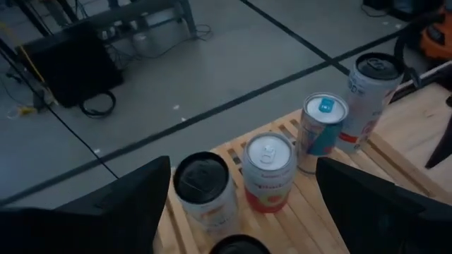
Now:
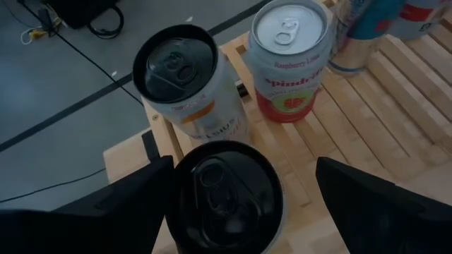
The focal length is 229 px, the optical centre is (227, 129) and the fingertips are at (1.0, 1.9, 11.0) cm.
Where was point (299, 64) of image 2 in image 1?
[277, 175]
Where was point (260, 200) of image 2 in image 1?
out of view
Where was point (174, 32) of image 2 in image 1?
[199, 155]
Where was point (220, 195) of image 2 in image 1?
out of view
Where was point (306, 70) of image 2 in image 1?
[282, 179]
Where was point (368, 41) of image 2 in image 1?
[320, 156]
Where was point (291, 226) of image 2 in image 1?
out of view
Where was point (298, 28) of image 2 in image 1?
[274, 152]
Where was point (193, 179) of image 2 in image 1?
out of view
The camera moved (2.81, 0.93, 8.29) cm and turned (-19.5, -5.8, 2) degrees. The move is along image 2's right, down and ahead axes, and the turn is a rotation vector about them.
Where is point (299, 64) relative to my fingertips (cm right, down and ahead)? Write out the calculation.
In image 1: (277, 175)
Lens distortion: small
Without the rotation = (277, 175) rotated by (19.5, 5.8, -2) degrees = (302, 94)
Parallax in y = 94 - 64 = 30 px
Pixels from centre = 94 - 129 = -35 px
Depth = (focal length * move down - pixels from centre * move ahead) / parallax = (229 * 0.93 - (-35) * 8.29) / 30 = (212.97 - (-290.15)) / 30 = 503.12 / 30 = 16.8 cm
Right of the camera = (x - centre x) * depth / focal length = (299 - 227) * 16.8 / 229 = 5.3 cm
Down from the camera = (y - centre y) * depth / focal length = (64 - 129) * 16.8 / 229 = -4.8 cm
From the fingertips = (right, down, depth) - fingertips = (5.3, -4.8, 16.8) - (1.0, 1.9, 11.0) = (4.3, -6.7, 5.8) cm
If I closed now, would that point be between the fingertips? no
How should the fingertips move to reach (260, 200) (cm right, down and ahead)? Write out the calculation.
In image 1: out of view, so can't triangulate
Estimated depth ≈ 9.8 cm
Right of the camera = (x - centre x) * depth / focal length = (260 - 227) * 9.8 / 229 = 1.4 cm
Down from the camera = (y - centre y) * depth / focal length = (200 - 129) * 9.8 / 229 = 3.0 cm
From the fingertips = (right, down, depth) - fingertips = (1.4, 3.0, 9.8) - (1.0, 1.9, 11.0) = (0.4, 1.1, -1.2) cm
If I closed now, would that point be between the fingertips? yes
